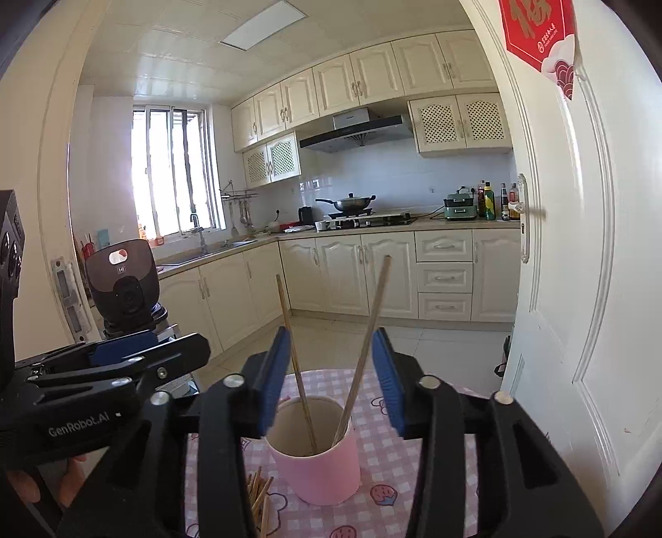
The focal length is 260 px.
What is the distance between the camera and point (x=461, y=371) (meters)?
1.2 metres
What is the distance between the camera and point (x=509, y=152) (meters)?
1.5 metres
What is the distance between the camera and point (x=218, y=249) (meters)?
2.1 metres
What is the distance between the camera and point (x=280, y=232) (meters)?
2.6 metres
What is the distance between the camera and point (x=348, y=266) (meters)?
2.0 metres
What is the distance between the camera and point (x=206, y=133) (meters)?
2.2 metres
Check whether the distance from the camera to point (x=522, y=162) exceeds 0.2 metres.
yes
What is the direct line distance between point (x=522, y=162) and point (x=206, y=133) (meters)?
2.7 metres
